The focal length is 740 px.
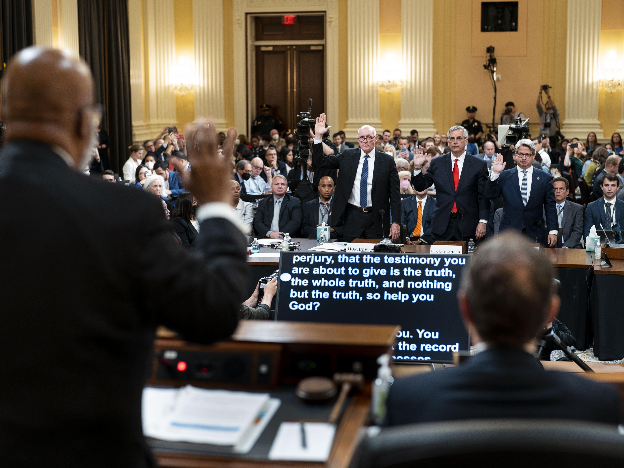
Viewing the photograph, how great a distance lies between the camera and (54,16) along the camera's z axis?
37.6 feet

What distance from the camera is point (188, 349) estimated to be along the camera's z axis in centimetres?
173

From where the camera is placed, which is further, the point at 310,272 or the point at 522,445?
the point at 310,272

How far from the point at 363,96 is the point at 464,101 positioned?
2.18m

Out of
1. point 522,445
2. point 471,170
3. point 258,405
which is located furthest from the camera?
point 471,170

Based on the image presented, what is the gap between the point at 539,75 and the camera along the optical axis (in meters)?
15.4

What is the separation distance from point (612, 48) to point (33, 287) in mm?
15415

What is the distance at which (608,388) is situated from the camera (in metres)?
1.35

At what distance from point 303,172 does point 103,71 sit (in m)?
6.92

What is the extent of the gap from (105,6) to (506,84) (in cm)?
815

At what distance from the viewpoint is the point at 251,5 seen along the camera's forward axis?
50.9 feet

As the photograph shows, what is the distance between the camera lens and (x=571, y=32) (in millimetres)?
14878

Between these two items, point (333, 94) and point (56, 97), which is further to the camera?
point (333, 94)

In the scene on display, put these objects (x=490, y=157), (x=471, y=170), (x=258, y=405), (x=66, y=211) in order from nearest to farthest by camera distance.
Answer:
(x=66, y=211) → (x=258, y=405) → (x=471, y=170) → (x=490, y=157)

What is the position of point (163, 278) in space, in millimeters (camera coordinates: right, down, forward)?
(-245, 73, 1208)

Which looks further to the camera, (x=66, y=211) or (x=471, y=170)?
(x=471, y=170)

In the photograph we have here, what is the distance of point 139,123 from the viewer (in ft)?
48.3

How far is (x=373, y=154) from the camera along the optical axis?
21.4ft

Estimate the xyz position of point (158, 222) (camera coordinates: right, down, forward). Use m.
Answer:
(-0.26, -0.02, 1.24)

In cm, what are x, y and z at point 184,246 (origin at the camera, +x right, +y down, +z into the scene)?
(-87, 8, 503)

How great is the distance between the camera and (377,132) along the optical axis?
14.9 metres

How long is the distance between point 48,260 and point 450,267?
6.53 ft

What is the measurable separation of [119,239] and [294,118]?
15397mm
